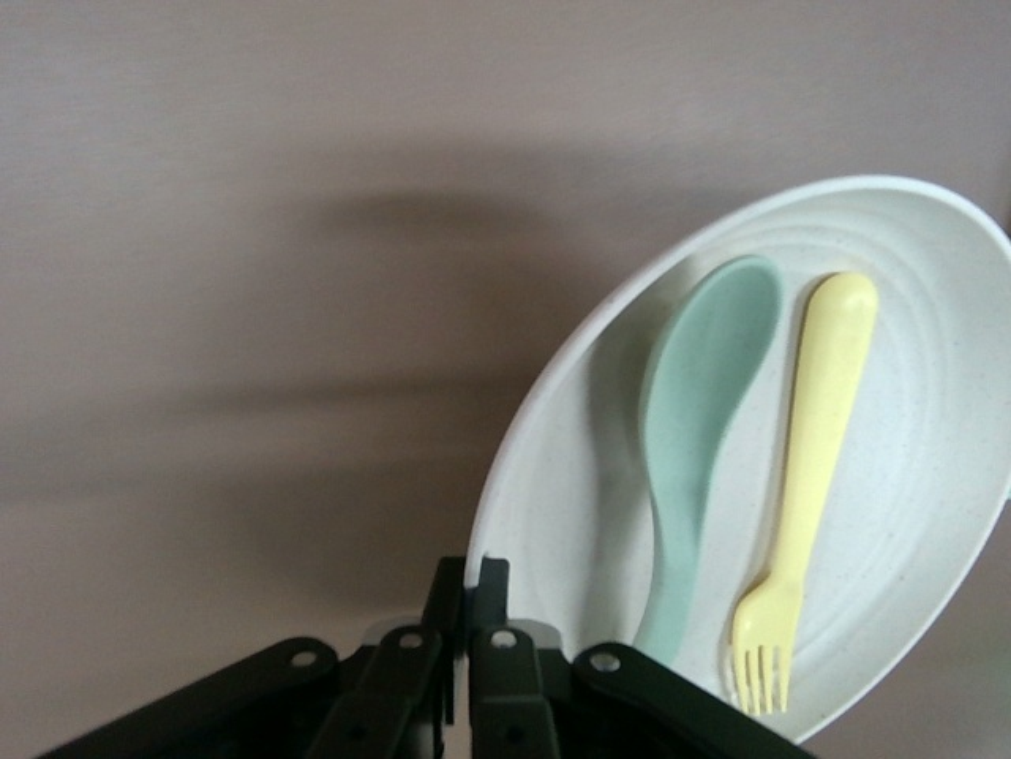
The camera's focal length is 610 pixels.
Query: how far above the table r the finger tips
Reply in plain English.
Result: The tool tip's height over the table is 12.9 centimeters.
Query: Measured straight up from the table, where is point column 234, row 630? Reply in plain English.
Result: Point column 234, row 630 is 0.0 centimeters above the table.
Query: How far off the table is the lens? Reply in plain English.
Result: The lens's height over the table is 26.0 centimeters.
